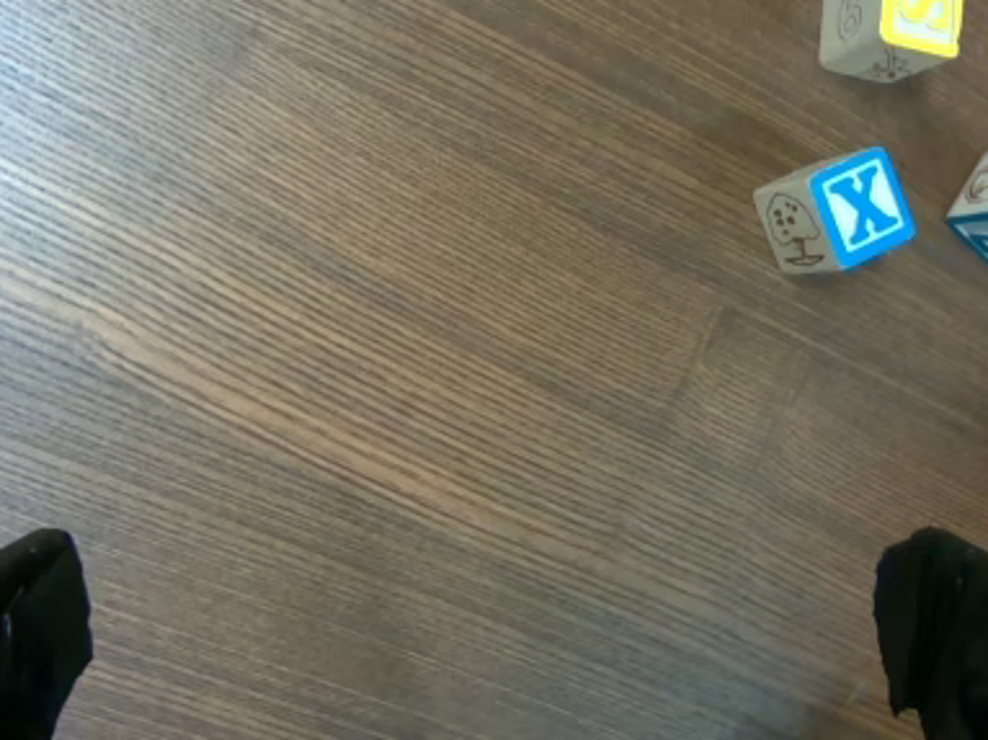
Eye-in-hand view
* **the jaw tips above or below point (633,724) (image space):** above
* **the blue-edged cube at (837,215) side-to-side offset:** right by 0.10 m
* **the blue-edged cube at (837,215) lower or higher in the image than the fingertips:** higher
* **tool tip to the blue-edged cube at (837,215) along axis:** 0.16 m
